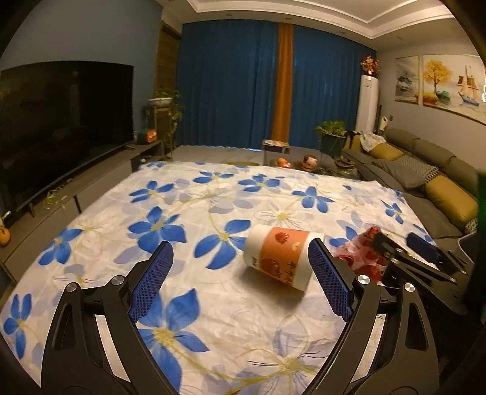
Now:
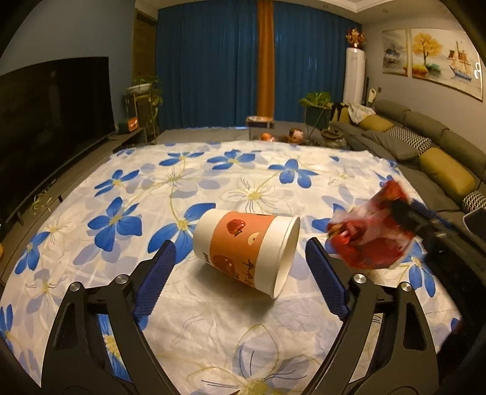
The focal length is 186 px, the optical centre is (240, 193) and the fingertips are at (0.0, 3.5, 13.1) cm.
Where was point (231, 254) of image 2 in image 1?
[278, 257]
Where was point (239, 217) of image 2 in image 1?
[282, 230]
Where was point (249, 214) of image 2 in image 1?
[290, 229]
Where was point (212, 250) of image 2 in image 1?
[262, 254]
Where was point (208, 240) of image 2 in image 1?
[259, 247]
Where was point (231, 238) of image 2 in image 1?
[279, 245]
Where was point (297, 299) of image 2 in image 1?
[320, 297]
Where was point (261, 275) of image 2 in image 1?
[299, 275]
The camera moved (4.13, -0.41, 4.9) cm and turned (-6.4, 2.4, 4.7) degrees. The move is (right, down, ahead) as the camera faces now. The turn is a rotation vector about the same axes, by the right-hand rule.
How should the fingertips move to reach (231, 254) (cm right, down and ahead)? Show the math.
Same point in image 1: (278, 257)
Lens distortion: too large to triangulate
Depth by eye ≈ 13.5 cm
Right of the camera ≈ -0.7 cm
Down from the camera ≈ 4.6 cm
From the fingertips = (right, down, depth) − fingertips = (-0.7, 4.6, 13.5) − (0.0, 3.5, 13.1) = (-0.7, 1.1, 0.4) cm
Would closing now pinch that exact spot? maybe
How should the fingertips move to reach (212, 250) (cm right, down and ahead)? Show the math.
Same point in image 1: (262, 254)
Lens distortion: small
Corrected for the turn = (262, 254) rotated by (6.4, -2.4, -4.7) degrees = (258, 230)
Shift in x = 258 − 212 = 46 px
Pixels from centre = 258 − 240 = 18 px
Depth = (focal length × move right − pixels from centre × move ahead) ÷ shift = (186 × 4.13 − 18 × 4.9) ÷ 46 = (768.18 − 88.2) ÷ 46 = 679.98 ÷ 46 = 14.8 cm
Right of the camera ≈ -2.3 cm
Down from the camera ≈ 4.7 cm
From the fingertips = (right, down, depth) − fingertips = (-2.3, 4.7, 14.8) − (0.0, 3.5, 13.1) = (-2.3, 1.2, 1.7) cm
Would closing now pinch that exact spot? maybe
